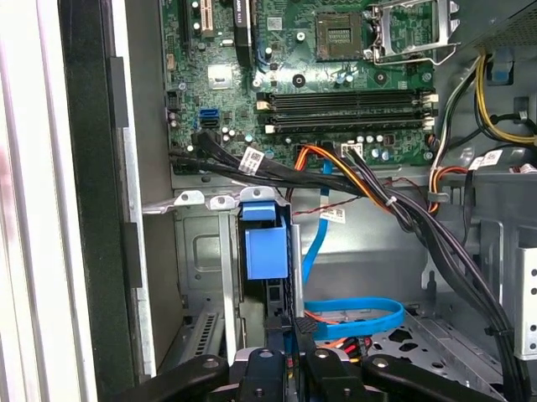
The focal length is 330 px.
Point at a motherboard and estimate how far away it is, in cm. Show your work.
Pixel: (278, 75)
Edge pixels: (165, 83), (432, 83)
Span in pixels = 432 − 165 = 267 px
Physical span ≈ 24.4 cm
Depth = focal length × physical span / span in pixels = 330 × 24.4 / 267 = 30.2 cm
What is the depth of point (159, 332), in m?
0.234
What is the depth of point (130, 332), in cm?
15.6
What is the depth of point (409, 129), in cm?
30.7
